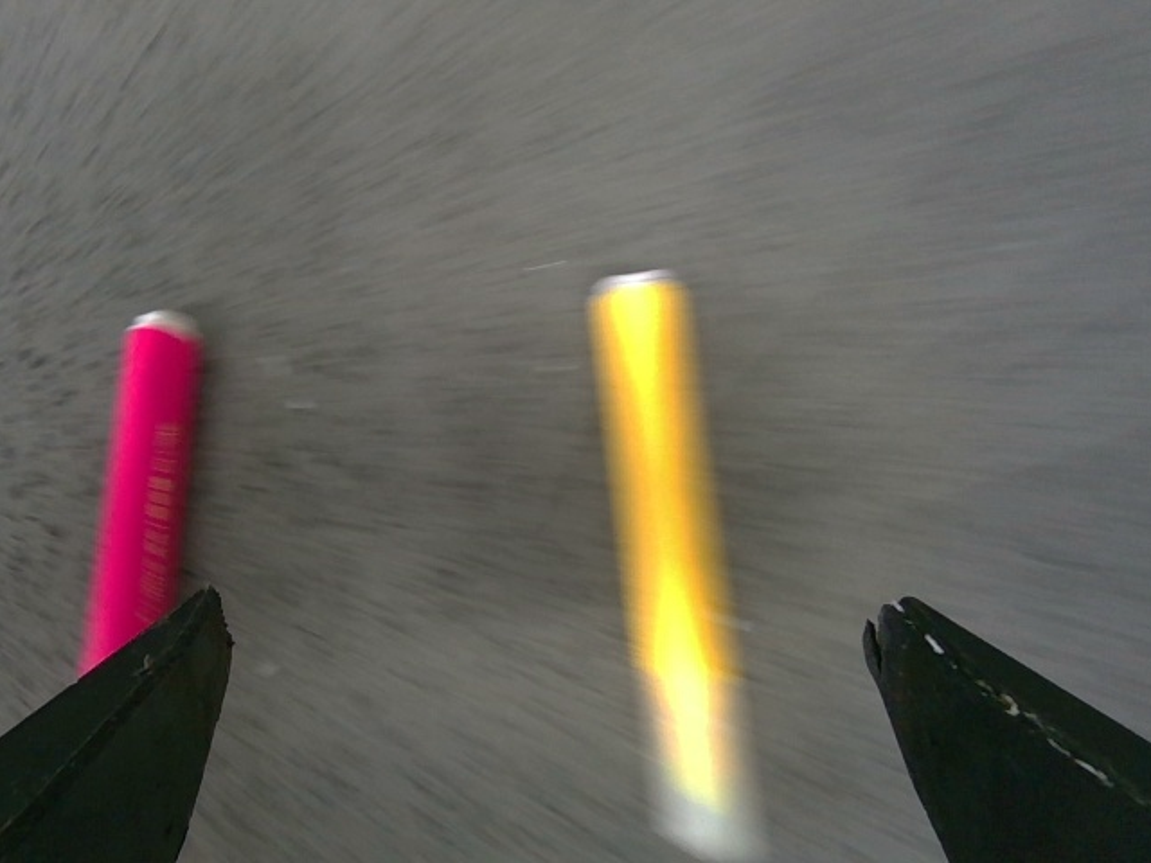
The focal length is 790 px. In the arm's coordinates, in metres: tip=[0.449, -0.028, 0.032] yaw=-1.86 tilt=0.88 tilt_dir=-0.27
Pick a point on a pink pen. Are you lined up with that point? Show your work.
Pink pen: at (135, 574)
Spot straight below the gripper: (514, 665)
Offset right in the picture ≈ -0.086 m
Offset up in the picture ≈ 0.018 m
Picture right, in the arm's axes = (cos(yaw), sin(yaw)) = (cos(-1.86), sin(-1.86)) = (-0.285, -0.958)
Picture up, in the arm's axes = (-sin(yaw), cos(yaw)) = (0.958, -0.285)
Move = offset right × picture right + offset up × picture up = -0.086 × (-0.285, -0.958) + 0.018 × (0.958, -0.285) = (0.042, 0.077) m
Goal = tip + move = (0.449, -0.028) + (0.042, 0.077) = (0.491, 0.049) m
Length of the move = √(0.042² + 0.077²) = 0.088 m
Lined up (within 0.02 m)? 0.088 ≥ 0.02, so no
